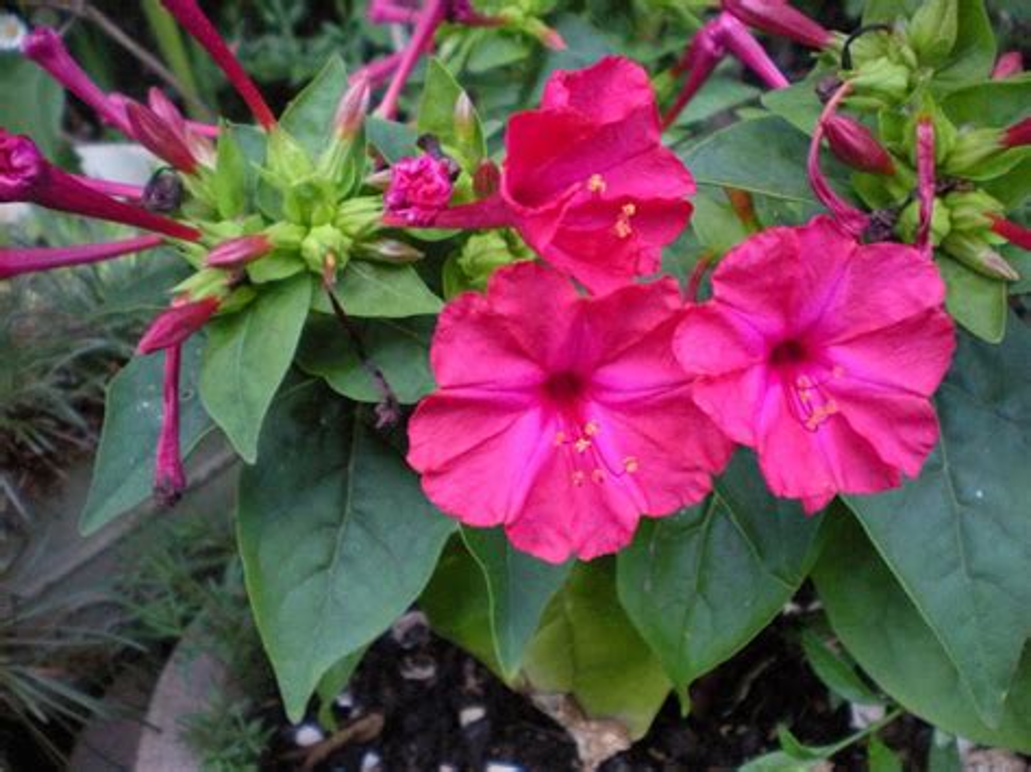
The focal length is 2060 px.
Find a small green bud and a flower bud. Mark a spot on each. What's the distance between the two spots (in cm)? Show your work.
Small green bud: pixel (979, 257), depth ~ 27.8 cm
Flower bud: pixel (858, 146), depth ~ 27.4 cm
Offset in the image plane ~ 2.2 cm
Depth offset = 27.8 - 27.4 = 0.4 cm
Straight-line distance = sqrt(offset in the image plane**2 + depth offset**2) = sqrt(2.2**2 + 0.4**2) = 2.2 cm
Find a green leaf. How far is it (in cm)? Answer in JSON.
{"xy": [329, 538], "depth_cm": 29.7}
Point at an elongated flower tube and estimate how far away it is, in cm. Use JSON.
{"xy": [170, 436], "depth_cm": 28.4}
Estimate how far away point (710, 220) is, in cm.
30.3
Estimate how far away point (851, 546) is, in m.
0.321
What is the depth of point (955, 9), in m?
0.283
